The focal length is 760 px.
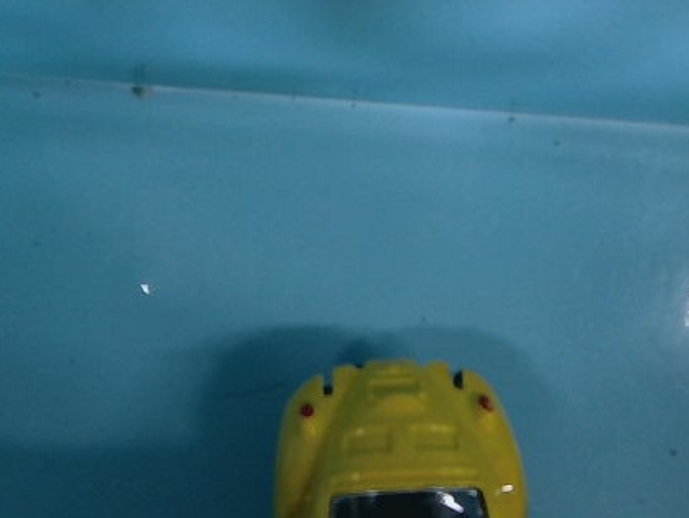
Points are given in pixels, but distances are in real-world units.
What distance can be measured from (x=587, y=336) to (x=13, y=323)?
0.433 ft

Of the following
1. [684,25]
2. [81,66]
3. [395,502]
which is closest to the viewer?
[684,25]

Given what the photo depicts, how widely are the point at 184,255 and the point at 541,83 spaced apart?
0.087 metres

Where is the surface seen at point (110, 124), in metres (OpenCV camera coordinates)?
(-0.054, -0.031, 0.173)

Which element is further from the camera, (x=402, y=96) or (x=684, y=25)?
(x=402, y=96)

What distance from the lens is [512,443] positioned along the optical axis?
14.1 cm

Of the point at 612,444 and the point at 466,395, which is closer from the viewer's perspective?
the point at 466,395

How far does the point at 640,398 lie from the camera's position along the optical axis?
0.177 m

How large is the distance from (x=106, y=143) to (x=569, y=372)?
0.389ft

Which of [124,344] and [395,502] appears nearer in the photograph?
[395,502]

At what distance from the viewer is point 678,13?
0.097 meters

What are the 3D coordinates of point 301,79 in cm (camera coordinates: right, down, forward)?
(-0.9, -3.7, 15.7)

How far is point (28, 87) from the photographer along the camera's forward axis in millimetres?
172

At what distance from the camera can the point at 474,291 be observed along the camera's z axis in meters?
0.175

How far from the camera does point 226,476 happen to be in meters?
0.178

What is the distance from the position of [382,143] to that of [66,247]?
0.251 feet

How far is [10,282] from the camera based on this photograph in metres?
0.175

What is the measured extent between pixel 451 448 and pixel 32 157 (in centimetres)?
11.4

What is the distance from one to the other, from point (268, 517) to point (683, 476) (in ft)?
0.314

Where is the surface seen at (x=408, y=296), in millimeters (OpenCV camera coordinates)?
(15, 9, 175)

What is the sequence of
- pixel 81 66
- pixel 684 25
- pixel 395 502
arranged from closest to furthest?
pixel 684 25 → pixel 395 502 → pixel 81 66

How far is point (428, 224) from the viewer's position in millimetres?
174

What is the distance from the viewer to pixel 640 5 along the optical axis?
0.096 metres
